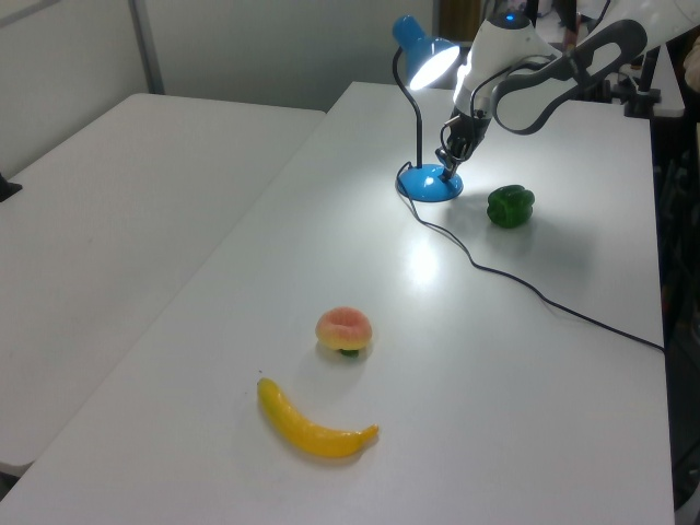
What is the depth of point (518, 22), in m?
1.098
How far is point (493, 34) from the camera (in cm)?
109.8
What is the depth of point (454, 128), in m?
1.260
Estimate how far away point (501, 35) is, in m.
1.093
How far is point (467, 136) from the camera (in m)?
1.256
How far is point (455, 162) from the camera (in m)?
1.332
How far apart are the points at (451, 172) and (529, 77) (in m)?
0.343
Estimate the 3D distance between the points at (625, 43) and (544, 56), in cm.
17.1
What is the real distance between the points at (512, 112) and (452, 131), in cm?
21.2
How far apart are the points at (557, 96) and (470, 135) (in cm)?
24.0
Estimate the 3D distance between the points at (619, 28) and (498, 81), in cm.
24.5
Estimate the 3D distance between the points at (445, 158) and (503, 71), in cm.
20.6
